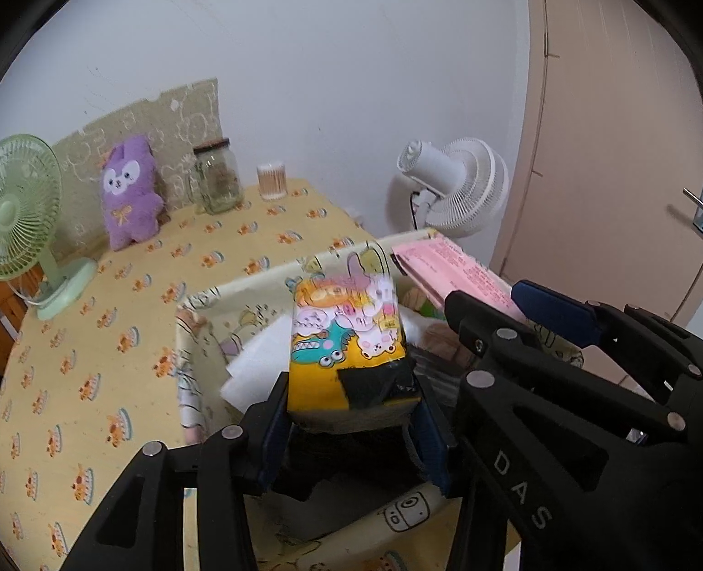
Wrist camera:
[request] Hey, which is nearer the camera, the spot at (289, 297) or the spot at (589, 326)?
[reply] spot at (589, 326)
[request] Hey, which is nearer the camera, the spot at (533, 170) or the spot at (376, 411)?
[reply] spot at (376, 411)
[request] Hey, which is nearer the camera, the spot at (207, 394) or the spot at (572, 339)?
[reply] spot at (572, 339)
